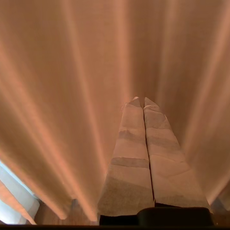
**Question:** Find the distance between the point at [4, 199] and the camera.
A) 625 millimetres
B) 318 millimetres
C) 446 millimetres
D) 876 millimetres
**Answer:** D)

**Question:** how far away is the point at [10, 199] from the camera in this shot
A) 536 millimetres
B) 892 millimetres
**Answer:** B)

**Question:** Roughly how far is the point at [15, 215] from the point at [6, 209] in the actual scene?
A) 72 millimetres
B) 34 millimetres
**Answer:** A)

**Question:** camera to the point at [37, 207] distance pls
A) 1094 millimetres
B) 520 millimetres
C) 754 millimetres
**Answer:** A)

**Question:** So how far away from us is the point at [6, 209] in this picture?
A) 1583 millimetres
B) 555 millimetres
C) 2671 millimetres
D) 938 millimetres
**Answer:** D)

